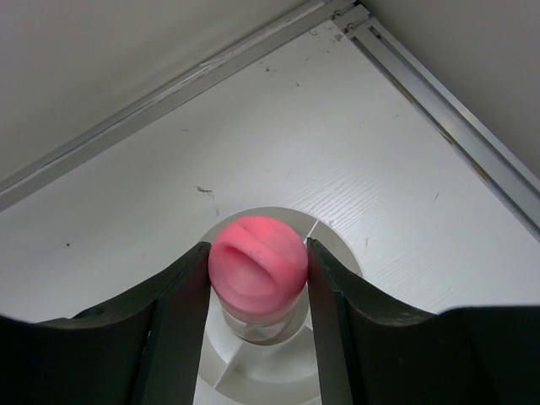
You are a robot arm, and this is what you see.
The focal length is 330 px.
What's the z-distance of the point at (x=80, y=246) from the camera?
37.3 cm
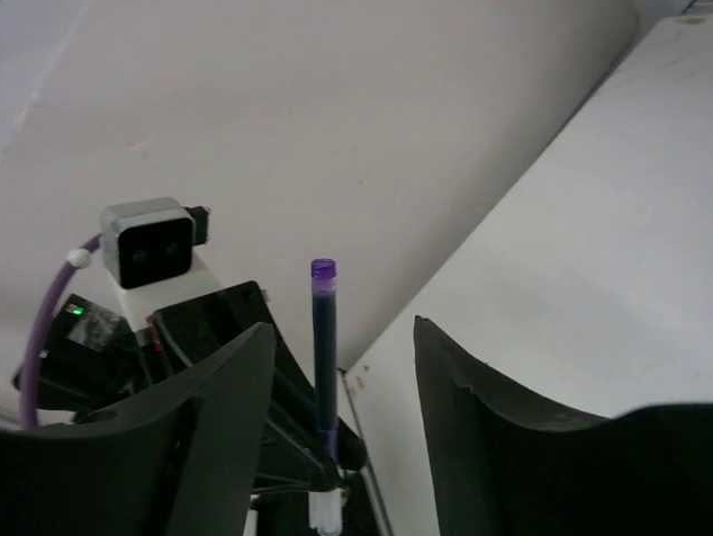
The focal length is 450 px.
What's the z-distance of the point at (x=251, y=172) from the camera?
61.2 cm
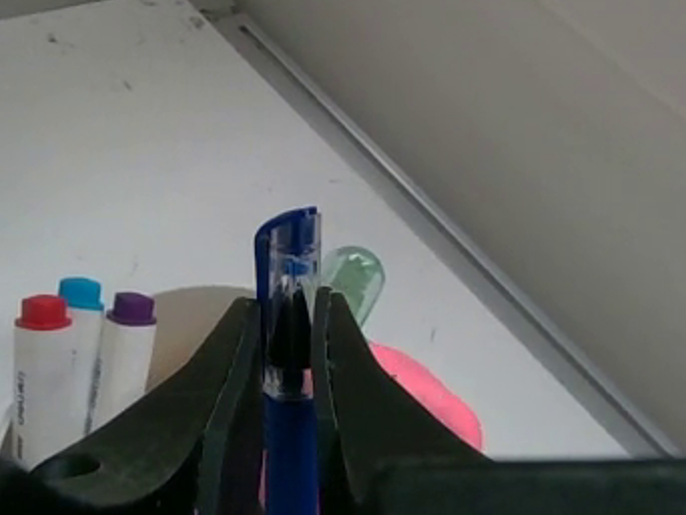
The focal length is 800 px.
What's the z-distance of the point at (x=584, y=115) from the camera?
46.2 cm
